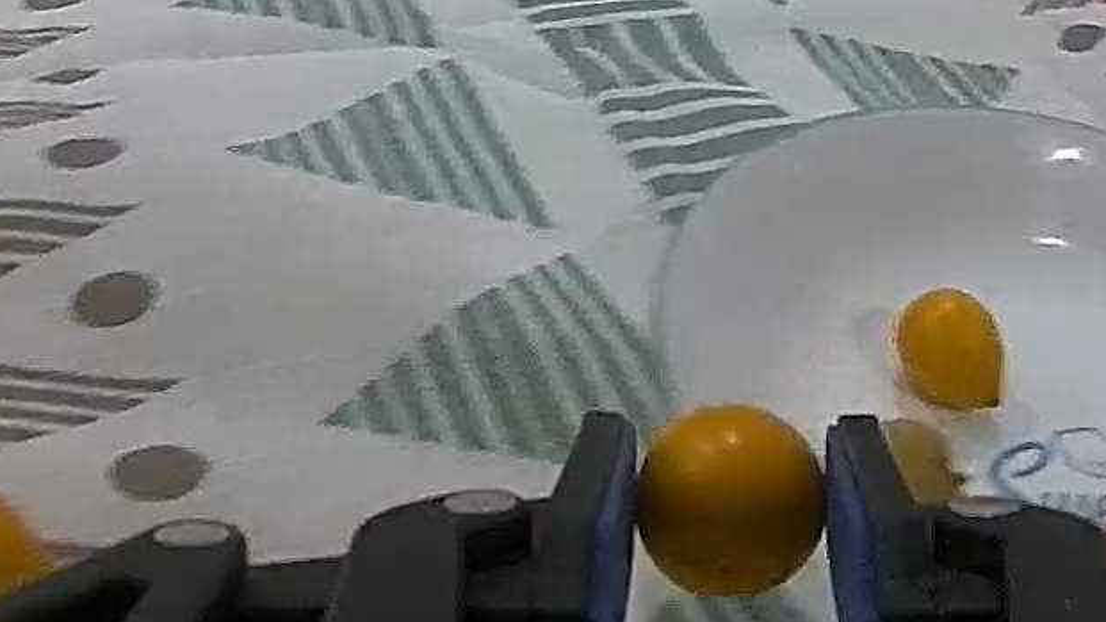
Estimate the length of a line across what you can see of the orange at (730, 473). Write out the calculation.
True size: about 2.0 cm
Opposite edges: (730, 405), (730, 594)
Size in the image = 594 - 405 = 189 px
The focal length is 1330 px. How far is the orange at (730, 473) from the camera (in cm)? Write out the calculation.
Distance from the camera = focal length * true size / size in the image = 1330 * 2.0 / 189 = 14.1 cm
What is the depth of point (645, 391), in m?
0.276
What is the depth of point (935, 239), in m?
0.324
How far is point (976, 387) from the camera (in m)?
0.291
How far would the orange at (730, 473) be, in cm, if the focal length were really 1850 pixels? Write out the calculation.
Distance from the camera = focal length * true size / size in the image = 1850 * 2.0 / 189 = 19.6 cm
